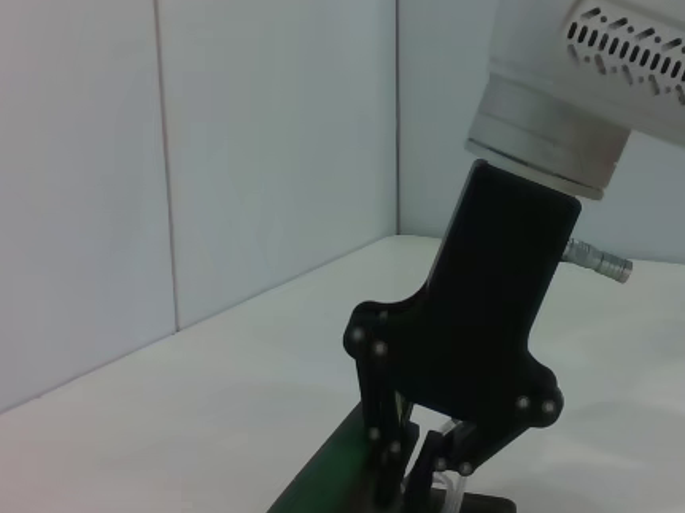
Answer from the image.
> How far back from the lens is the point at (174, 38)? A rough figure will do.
69 centimeters.
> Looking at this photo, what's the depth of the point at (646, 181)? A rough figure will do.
93 centimeters.
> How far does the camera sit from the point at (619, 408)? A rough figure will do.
61 centimeters.
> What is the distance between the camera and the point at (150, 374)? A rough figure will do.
68 centimeters.
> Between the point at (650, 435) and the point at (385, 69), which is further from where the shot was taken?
The point at (385, 69).
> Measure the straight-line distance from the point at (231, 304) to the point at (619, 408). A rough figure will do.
34 centimeters.
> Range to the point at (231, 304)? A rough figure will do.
81 centimeters.
